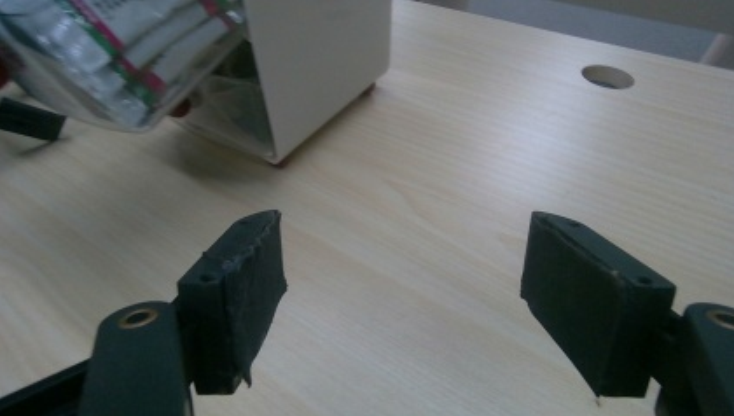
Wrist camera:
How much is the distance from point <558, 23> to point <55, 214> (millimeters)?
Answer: 2058 millimeters
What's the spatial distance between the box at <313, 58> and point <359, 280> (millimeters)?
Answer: 146 millimeters
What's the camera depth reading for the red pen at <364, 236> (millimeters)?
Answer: no red pen in this image
